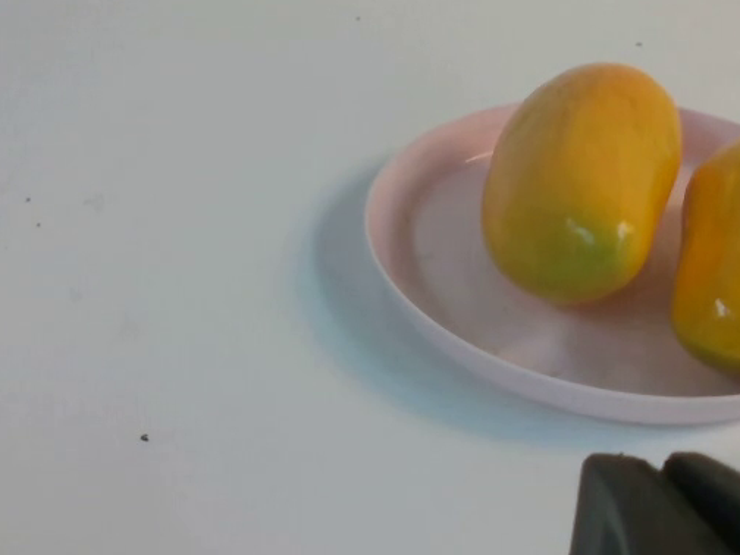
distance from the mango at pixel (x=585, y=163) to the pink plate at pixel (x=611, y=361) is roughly 0.068 metres
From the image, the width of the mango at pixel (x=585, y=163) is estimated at 0.063 metres.
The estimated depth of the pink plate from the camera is 0.305 metres.
